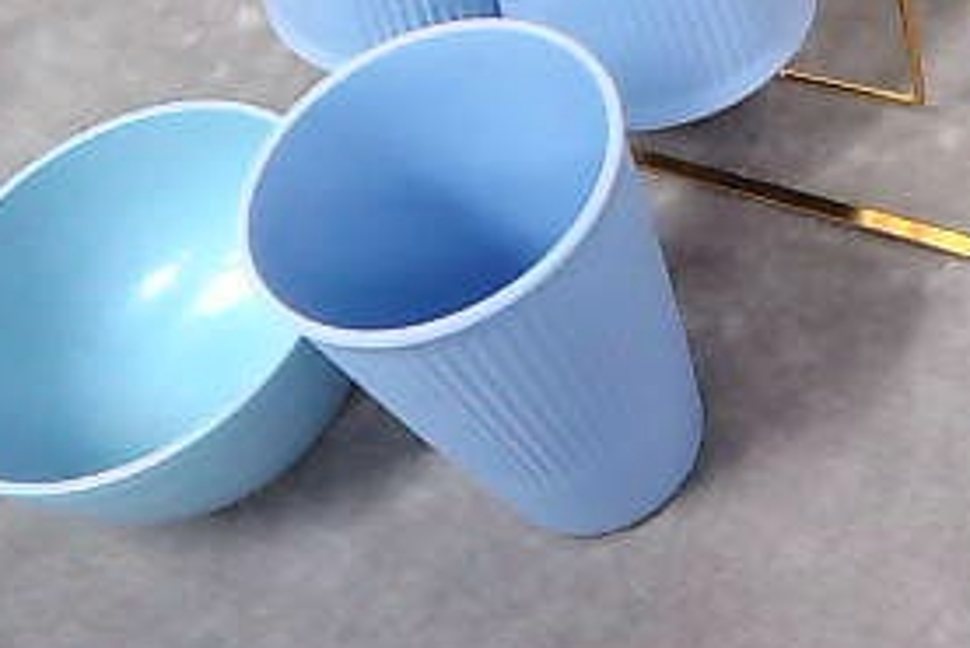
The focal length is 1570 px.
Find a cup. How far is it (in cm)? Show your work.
Pixel: (449, 225)
Edges: (394, 38), (529, 520)
Size in the image = √((529 − 394)² + (520 − 38)²) = 501 px
Physical size ≈ 11.5 cm
Distance = focal length × physical size ÷ size in the image = 1570 × 11.5 ÷ 501 = 36.0 cm
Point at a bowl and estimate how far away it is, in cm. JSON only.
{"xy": [99, 359], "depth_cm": 43.9}
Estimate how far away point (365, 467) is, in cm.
41.7
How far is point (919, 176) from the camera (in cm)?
42.0
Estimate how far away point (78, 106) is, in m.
0.532
